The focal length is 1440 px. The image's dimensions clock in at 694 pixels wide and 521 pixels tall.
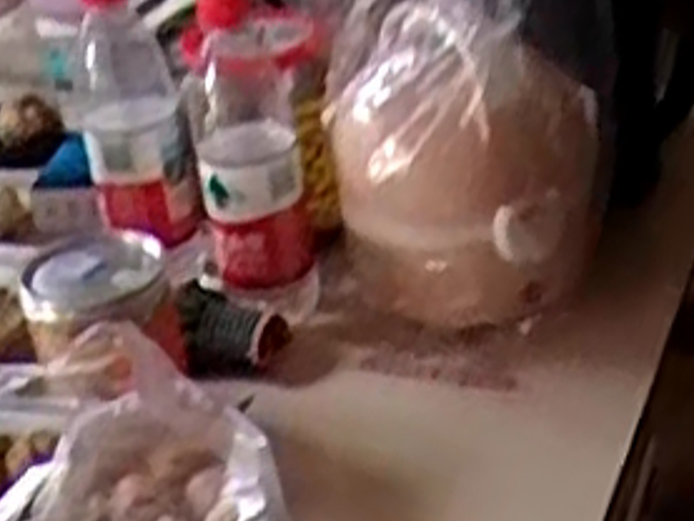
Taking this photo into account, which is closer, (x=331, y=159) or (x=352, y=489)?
(x=352, y=489)

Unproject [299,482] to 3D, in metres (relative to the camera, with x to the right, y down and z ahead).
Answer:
(-0.026, 0.120, 0.779)

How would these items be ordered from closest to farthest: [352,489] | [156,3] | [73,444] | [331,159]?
[73,444], [352,489], [331,159], [156,3]

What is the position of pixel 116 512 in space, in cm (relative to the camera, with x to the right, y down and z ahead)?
(-12.0, 13.1, 75.7)

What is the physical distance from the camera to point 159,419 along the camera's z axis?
691 millimetres

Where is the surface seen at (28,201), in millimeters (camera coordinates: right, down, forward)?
(-228, -42, 1053)

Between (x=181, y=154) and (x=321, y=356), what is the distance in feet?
0.516

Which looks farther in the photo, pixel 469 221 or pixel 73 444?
pixel 469 221

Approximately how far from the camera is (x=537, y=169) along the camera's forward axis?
2.813 feet

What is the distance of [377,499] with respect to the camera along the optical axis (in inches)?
31.27

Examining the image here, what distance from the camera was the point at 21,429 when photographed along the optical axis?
0.792m

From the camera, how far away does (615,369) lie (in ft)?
2.702

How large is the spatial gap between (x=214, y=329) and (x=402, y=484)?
0.164 m

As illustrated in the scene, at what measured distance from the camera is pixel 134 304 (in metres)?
0.802

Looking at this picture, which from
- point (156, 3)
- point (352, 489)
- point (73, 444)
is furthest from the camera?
point (156, 3)

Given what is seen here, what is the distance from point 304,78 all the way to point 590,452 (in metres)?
0.299

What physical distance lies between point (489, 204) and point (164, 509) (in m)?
0.270

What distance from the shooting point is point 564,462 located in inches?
31.64

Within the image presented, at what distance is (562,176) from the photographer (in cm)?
87.5

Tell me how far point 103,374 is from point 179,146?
0.661ft

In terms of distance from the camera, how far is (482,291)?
0.849 meters

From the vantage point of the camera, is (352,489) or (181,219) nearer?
(352,489)

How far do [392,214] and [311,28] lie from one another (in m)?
0.141
